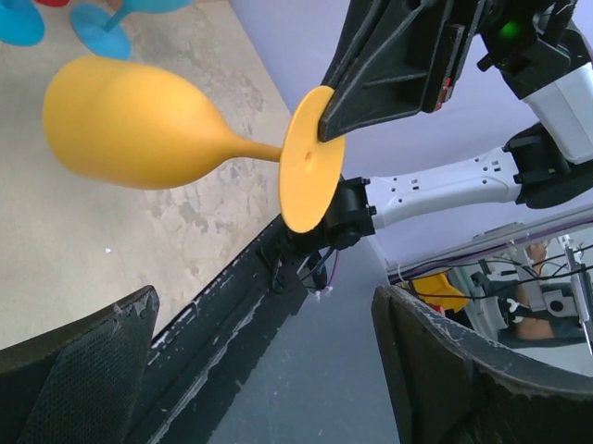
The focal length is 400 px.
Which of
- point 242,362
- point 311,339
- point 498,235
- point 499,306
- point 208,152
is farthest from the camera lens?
point 499,306

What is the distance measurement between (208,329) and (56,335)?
0.37 metres

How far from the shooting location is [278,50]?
2.674ft

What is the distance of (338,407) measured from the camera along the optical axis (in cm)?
59.2

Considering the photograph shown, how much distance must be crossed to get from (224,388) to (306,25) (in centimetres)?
66.6

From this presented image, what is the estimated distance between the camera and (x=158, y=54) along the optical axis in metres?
0.55

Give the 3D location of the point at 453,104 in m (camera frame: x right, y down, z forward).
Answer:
(0.291, -0.219, 0.739)

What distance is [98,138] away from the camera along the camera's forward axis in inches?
8.57

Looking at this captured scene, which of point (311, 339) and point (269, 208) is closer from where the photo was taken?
point (311, 339)

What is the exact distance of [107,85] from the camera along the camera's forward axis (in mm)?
218

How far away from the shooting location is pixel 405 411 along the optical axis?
0.398 feet

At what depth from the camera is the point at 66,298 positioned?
34.1 centimetres

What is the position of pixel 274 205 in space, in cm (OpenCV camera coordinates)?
(-3.6, -2.6, 65.4)

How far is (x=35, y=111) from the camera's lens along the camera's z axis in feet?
1.23

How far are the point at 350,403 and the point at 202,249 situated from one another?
13.70 inches

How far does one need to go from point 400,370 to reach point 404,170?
75.2cm

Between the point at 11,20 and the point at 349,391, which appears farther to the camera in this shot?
the point at 349,391

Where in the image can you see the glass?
[136,126]
